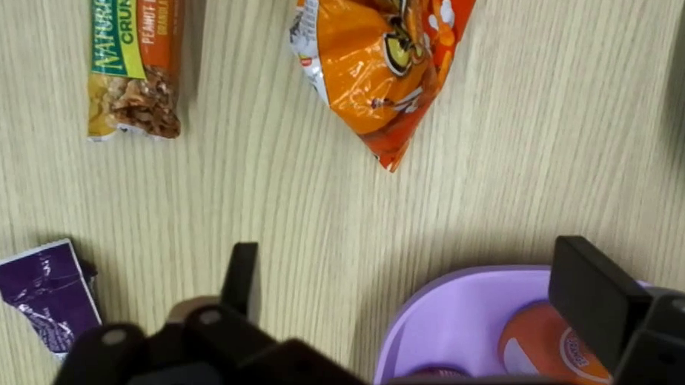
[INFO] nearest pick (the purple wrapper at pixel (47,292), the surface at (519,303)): the purple wrapper at pixel (47,292)
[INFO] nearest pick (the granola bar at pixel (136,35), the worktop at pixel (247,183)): the granola bar
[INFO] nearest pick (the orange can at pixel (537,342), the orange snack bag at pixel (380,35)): the orange snack bag
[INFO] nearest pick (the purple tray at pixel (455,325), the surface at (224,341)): the surface at (224,341)
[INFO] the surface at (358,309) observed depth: 0.33 meters
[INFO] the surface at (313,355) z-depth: 0.10 meters
